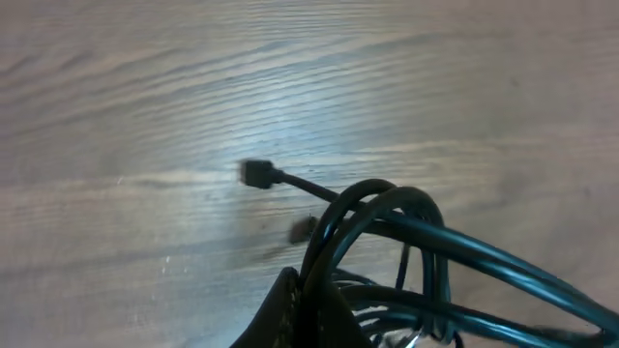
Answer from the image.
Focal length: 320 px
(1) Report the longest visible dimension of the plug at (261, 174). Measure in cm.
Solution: 4.0
